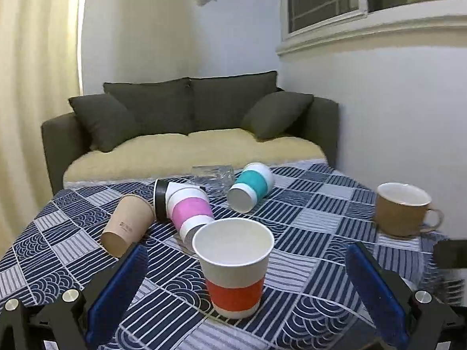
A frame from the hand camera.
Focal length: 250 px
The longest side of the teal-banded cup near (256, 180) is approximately 11.0 cm.
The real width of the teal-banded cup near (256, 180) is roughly 5.9 cm.
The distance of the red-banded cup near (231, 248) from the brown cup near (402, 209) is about 27.6 cm.
